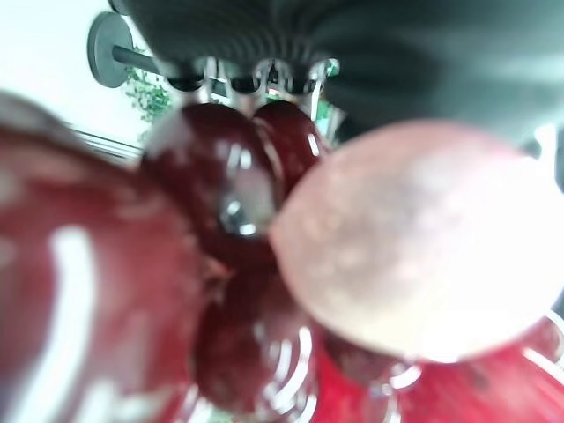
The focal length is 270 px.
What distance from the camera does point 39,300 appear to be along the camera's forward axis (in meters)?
0.055

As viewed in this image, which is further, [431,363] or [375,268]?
[431,363]

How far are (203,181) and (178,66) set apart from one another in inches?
1.83

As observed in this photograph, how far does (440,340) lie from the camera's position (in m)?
0.071

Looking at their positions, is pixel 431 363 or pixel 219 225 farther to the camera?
pixel 431 363

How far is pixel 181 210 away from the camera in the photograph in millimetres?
84

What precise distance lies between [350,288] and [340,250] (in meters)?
0.010

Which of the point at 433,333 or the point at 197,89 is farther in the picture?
the point at 197,89

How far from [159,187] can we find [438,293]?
0.082 m

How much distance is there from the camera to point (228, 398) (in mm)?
74

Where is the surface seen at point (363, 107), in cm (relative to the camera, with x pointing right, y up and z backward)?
(1.7, 2.8, -6.4)

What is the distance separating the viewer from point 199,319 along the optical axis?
80mm

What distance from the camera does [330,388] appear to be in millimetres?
119

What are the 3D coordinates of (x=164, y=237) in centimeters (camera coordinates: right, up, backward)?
(-3.4, -0.3, -7.5)

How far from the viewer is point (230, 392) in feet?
0.244

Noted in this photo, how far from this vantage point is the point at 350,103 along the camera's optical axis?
6.5cm

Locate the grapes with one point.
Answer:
[230, 262]

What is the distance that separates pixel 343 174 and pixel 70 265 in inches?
2.55
